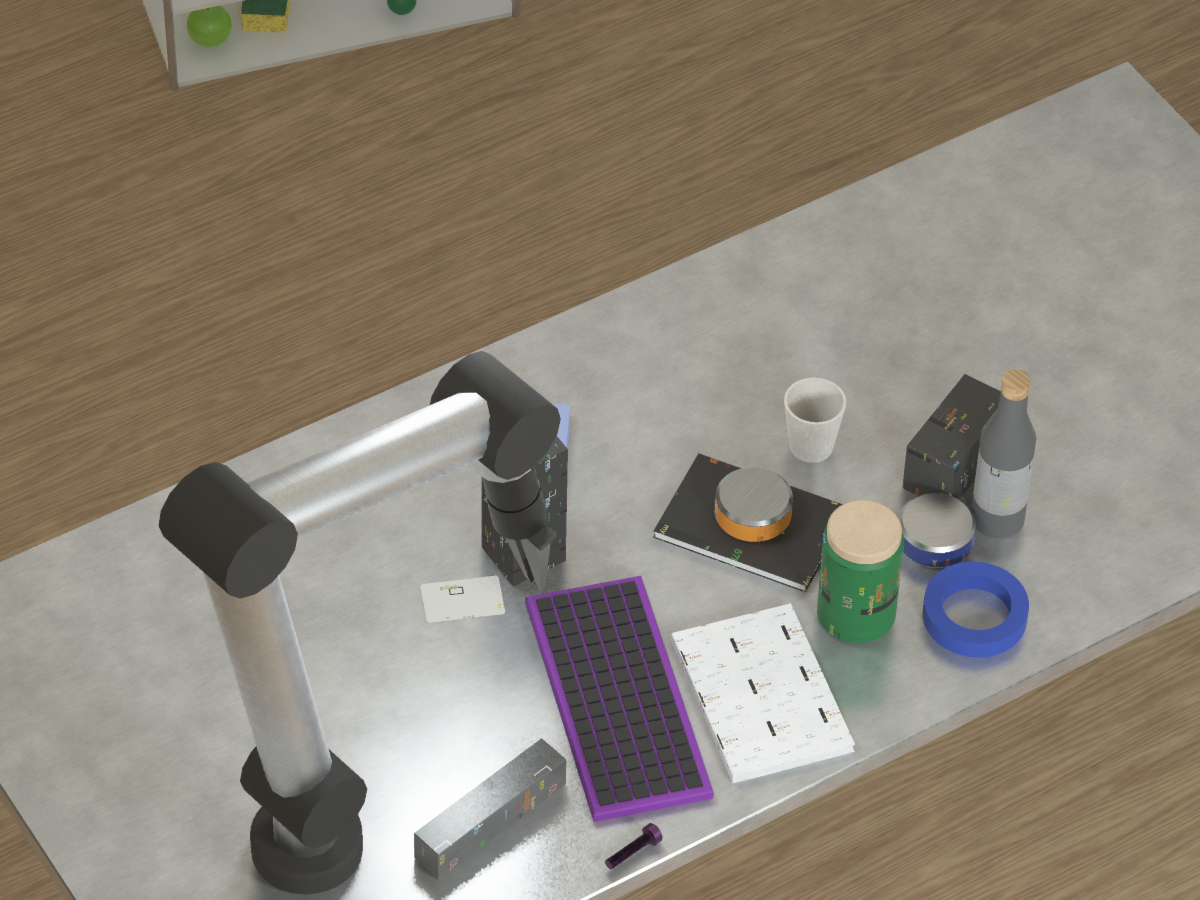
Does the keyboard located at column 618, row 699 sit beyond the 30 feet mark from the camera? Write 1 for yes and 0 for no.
0
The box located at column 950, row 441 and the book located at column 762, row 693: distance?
About 1.2 feet
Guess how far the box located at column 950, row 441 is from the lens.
About 16.1 feet
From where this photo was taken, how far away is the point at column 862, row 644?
About 15.8 feet
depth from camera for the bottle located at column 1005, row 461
About 15.8 feet
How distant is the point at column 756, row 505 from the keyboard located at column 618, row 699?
About 1.0 feet
